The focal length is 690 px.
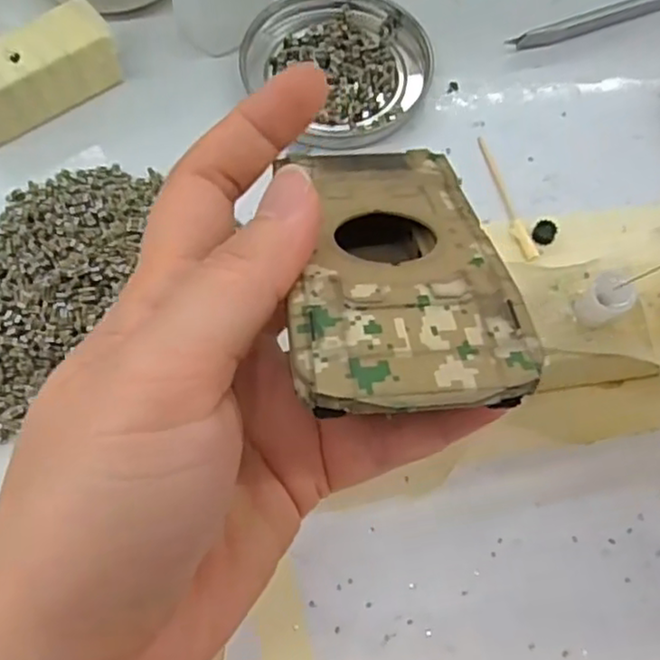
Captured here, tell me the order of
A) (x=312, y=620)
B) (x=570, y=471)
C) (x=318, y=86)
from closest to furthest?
(x=318, y=86) < (x=312, y=620) < (x=570, y=471)

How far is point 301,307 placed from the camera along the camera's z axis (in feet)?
0.469

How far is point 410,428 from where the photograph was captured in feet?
0.538

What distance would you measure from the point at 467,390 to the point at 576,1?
265mm

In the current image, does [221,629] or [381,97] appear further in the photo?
[381,97]

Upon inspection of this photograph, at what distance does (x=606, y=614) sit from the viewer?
0.717 feet

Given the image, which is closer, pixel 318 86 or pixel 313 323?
pixel 313 323

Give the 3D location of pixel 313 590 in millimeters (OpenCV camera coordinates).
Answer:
(-5, 83, 219)

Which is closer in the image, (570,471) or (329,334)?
(329,334)

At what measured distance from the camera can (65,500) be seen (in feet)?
0.404

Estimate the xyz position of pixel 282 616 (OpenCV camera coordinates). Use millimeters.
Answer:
(-15, 90, 215)

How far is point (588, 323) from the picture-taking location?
22.0 cm

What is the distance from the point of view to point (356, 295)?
145mm

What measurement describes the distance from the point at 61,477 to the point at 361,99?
21.8 cm

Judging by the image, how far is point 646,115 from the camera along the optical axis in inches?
11.85

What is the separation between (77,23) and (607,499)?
26.5 centimetres

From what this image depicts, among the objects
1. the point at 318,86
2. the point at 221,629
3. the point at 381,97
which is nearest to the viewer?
the point at 221,629

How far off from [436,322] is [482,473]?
11.0 cm

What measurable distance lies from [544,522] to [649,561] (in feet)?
0.116

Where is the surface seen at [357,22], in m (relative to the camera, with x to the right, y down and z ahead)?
(0.012, -0.136, 0.309)

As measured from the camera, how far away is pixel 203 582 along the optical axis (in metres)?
0.150

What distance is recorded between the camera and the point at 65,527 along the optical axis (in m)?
0.123

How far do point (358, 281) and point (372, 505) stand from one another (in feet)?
0.347
